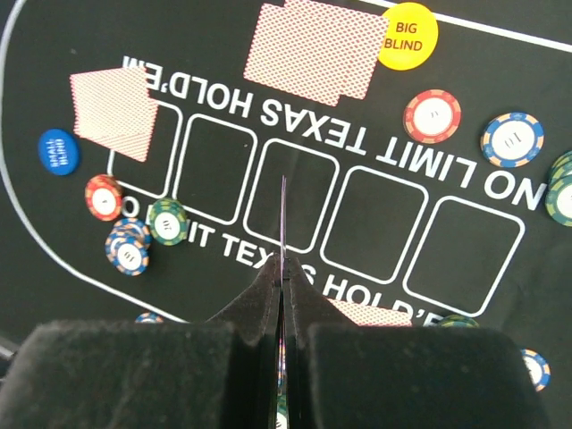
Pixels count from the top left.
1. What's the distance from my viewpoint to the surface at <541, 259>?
281mm
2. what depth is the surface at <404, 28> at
270mm
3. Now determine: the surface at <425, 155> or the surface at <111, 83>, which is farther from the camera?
the surface at <111, 83>
